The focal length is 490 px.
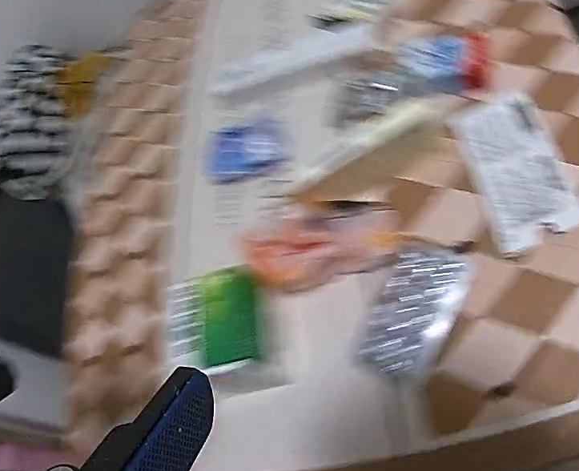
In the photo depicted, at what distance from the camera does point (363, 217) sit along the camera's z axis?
0.402 metres

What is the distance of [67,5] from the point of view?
1.071 metres

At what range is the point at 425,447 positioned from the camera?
30.0cm

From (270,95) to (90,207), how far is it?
310mm

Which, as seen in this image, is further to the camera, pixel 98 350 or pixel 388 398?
pixel 98 350

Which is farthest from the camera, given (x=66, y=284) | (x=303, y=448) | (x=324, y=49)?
(x=66, y=284)

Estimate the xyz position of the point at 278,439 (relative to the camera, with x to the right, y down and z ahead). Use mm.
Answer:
(-16, 160, 366)

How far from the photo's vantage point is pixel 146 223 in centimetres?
55.8

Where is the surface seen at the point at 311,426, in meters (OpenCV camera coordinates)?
(0.011, 0.145, 0.355)

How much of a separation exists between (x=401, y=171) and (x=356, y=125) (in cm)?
7.5

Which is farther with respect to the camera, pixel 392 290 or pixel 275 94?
pixel 275 94

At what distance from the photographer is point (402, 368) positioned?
0.334 metres

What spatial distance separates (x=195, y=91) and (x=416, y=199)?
0.370 metres

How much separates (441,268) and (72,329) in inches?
17.89

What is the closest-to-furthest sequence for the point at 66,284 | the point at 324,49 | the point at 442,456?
the point at 442,456
the point at 324,49
the point at 66,284

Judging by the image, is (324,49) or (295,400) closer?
(295,400)

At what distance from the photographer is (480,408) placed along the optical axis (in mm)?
290

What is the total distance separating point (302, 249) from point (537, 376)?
214 mm

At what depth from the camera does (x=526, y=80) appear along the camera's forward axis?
1.203 feet

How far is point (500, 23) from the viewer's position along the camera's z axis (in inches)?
15.99

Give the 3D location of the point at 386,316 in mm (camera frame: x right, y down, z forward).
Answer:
(71, 61, 357)

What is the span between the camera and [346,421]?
341 mm

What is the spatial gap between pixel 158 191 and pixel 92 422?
275 mm
